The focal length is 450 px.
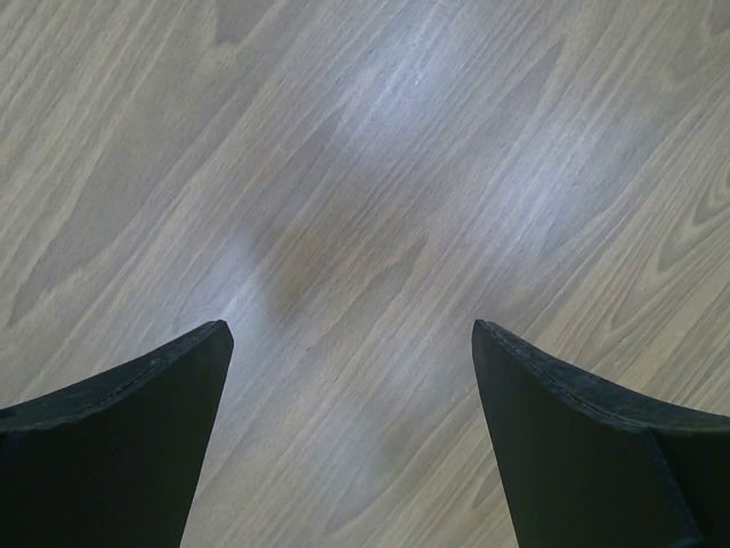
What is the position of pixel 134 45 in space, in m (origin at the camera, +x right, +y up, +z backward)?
(-0.121, 0.122, -0.228)

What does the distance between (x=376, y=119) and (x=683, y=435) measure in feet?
0.733

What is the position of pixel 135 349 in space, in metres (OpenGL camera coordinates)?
(-0.132, -0.039, -0.252)

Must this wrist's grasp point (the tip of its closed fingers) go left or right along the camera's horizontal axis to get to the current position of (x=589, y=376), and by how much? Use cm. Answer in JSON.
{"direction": "right", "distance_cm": 5.2}

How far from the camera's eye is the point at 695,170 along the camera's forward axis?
10.43 inches

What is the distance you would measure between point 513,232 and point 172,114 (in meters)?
0.200

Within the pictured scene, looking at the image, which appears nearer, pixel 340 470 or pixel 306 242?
pixel 306 242

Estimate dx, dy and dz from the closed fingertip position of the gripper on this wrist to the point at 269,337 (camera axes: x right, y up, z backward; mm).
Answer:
(-51, -17, -108)

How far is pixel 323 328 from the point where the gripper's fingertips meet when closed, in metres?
0.113

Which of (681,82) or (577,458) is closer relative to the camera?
(577,458)

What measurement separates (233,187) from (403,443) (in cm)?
18.1

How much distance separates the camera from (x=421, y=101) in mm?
245

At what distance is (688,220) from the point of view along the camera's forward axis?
0.883 ft

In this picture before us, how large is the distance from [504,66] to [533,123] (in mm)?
35

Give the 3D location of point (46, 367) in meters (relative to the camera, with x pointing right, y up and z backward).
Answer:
(-0.181, -0.049, -0.249)

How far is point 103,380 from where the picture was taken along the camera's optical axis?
9.3 cm

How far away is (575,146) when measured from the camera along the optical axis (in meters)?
0.256

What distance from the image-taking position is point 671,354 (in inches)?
11.09

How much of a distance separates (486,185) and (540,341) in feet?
0.331

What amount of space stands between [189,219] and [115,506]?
18.5cm

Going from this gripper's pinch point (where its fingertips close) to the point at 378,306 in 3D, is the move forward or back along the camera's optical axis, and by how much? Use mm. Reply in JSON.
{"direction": "forward", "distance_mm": 111}

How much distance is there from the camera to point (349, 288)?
25.7 centimetres

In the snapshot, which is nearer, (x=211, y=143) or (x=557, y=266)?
(x=211, y=143)

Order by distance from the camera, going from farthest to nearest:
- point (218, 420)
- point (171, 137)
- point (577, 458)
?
point (218, 420) > point (171, 137) > point (577, 458)

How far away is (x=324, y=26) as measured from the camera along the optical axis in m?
0.235

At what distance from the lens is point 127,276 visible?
24.5cm

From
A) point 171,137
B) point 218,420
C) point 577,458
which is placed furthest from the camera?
point 218,420
